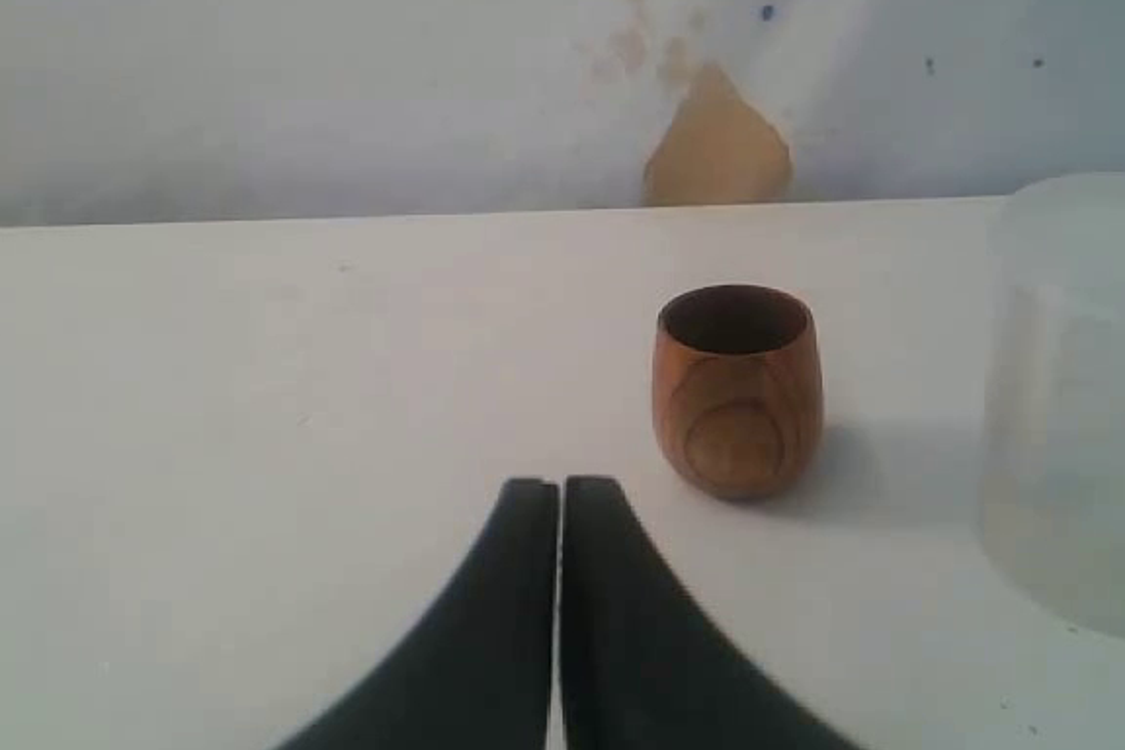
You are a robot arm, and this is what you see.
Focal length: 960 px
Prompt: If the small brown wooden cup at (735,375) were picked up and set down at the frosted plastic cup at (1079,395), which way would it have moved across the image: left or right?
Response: right

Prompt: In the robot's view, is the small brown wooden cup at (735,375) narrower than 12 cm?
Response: yes

